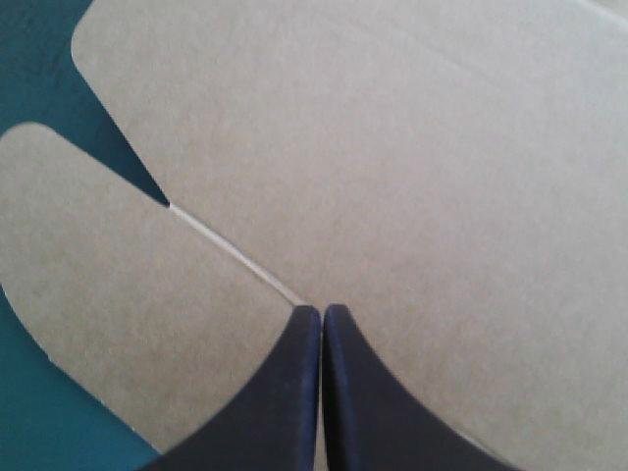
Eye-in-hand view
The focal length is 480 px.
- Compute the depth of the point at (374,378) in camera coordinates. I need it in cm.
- It's about 8.5 cm away.
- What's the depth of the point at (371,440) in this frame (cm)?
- 6.6 cm, roughly.
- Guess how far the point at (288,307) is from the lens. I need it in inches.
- Approximately 9.3 in.
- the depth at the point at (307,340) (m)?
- The camera is 0.099 m from the point at (307,340).
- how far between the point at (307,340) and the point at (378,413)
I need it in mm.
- Roughly 28 mm.
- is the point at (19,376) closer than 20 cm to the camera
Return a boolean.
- false
